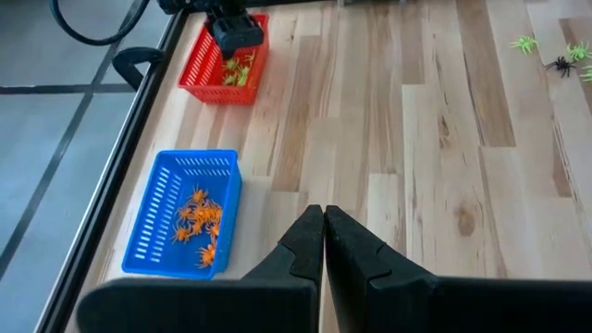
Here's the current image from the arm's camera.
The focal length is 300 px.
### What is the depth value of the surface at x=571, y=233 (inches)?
12.4

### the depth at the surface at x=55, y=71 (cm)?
204.1

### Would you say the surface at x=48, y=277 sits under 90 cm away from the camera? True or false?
False

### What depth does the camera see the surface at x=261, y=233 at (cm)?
37.9

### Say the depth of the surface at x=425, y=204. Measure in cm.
35.6

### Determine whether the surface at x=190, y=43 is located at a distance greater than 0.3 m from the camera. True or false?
True

